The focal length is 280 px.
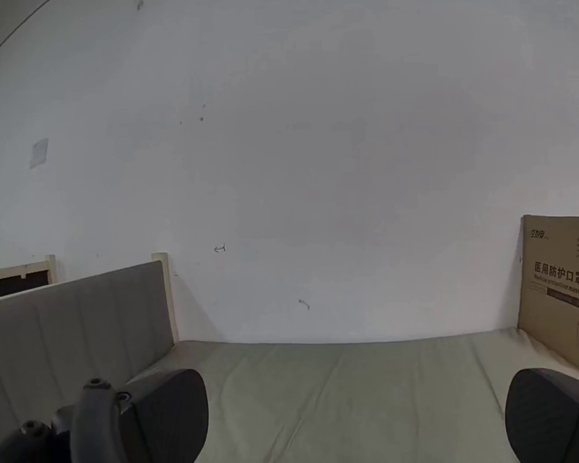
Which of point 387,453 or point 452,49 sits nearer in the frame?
point 387,453

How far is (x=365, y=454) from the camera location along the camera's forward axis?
0.449 m

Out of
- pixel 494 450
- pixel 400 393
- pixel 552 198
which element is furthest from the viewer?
pixel 552 198

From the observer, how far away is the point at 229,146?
3.691ft

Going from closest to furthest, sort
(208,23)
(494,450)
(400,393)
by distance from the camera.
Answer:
(494,450), (400,393), (208,23)

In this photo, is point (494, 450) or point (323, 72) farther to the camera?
point (323, 72)

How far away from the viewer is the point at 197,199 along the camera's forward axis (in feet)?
3.801

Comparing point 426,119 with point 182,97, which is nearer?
point 426,119

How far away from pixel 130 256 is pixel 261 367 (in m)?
0.807

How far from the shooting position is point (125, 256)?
4.088 feet

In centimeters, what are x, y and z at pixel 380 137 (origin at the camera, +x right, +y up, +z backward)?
(33.4, 36.4, -101.1)

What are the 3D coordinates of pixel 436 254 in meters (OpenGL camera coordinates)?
(0.560, -0.087, -0.984)

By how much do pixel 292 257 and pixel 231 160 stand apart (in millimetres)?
461

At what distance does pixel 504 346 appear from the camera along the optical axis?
0.776 metres

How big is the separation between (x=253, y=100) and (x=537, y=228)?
4.138 ft

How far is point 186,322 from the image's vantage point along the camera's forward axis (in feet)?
3.914

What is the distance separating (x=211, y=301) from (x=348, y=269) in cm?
58.8

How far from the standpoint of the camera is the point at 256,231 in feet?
3.655

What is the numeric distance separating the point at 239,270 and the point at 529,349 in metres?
1.154

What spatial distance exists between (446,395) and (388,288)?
1.606ft

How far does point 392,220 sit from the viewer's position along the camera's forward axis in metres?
1.014

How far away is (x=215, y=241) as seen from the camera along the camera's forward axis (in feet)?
3.769

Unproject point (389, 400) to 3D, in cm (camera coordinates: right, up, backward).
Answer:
(24.2, -44.8, -62.6)
